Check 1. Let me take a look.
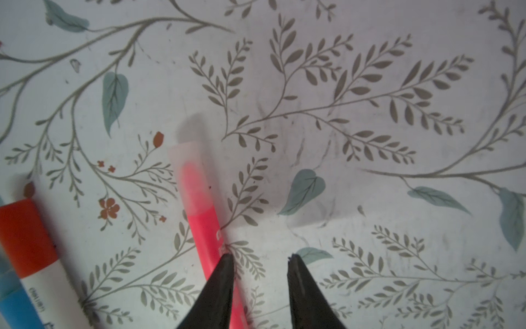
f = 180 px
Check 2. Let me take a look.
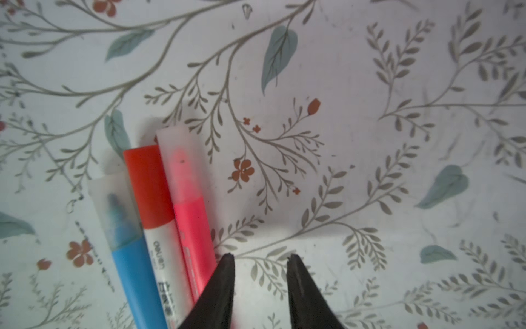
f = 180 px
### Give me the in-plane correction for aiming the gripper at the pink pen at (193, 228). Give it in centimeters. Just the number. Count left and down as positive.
+3.4, -1.6

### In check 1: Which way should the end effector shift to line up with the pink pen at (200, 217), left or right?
left

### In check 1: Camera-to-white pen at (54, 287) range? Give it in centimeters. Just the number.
10.2

